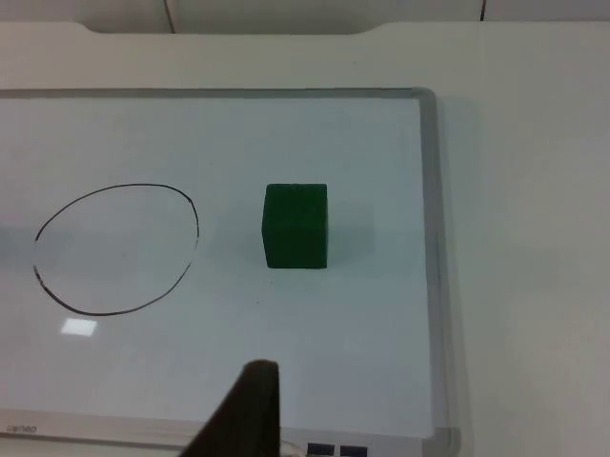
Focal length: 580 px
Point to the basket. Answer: Not in frame.
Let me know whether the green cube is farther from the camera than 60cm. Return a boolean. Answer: False
